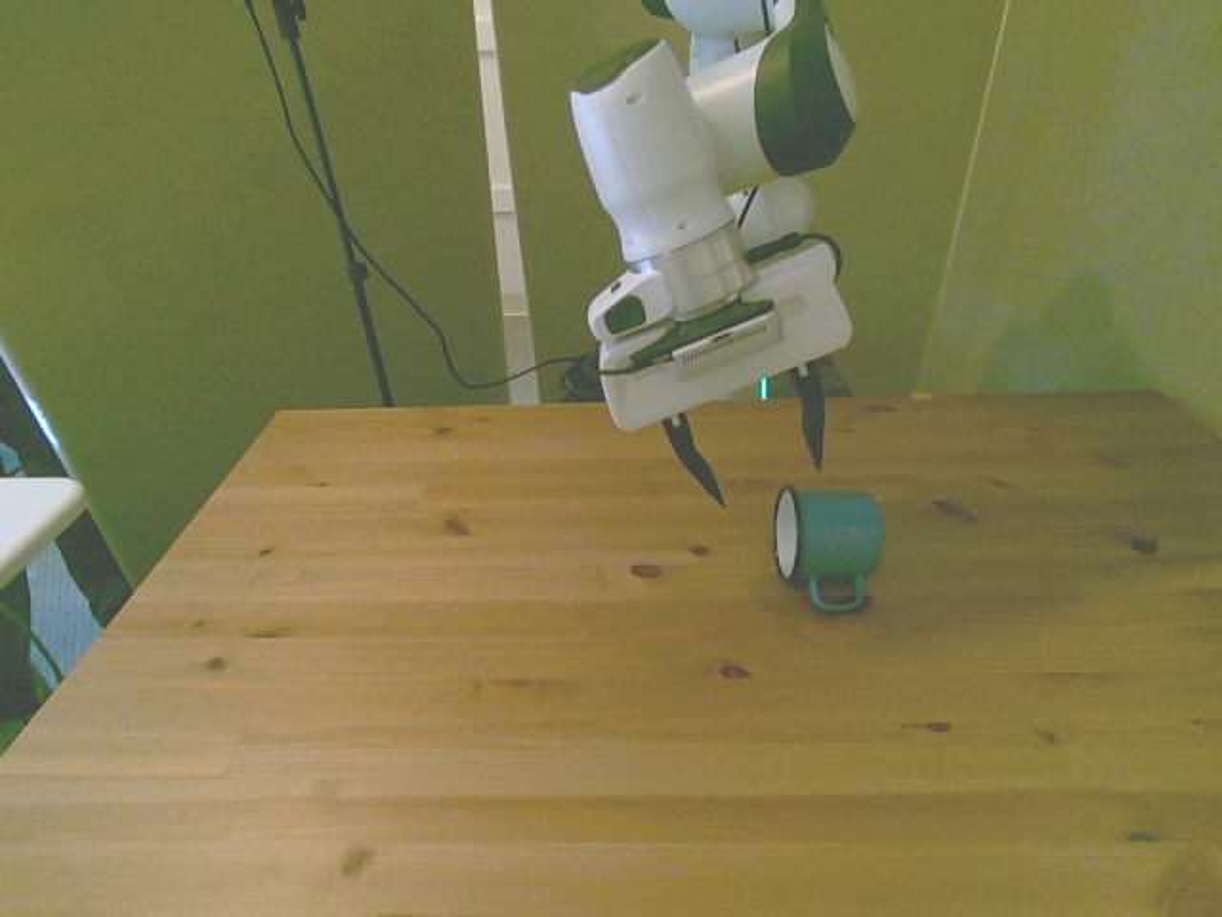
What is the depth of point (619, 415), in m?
0.599
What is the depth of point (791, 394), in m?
0.603
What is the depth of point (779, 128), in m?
0.528
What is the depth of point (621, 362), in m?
0.581
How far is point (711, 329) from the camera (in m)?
0.576
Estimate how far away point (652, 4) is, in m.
0.857
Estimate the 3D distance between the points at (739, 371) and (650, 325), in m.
0.082
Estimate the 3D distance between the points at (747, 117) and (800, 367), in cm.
18.9
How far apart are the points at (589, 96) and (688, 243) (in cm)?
11.7
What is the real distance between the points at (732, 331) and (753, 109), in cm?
15.6
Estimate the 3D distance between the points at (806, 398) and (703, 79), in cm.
25.4
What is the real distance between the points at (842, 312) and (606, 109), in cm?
22.8
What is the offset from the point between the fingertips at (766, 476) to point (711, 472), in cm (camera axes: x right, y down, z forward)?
-5.0, -0.4, -1.5
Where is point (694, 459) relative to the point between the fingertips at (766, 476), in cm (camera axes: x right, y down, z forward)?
-6.5, -1.5, -2.0
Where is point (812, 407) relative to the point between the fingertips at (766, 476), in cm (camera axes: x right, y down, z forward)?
3.0, -5.7, -3.7
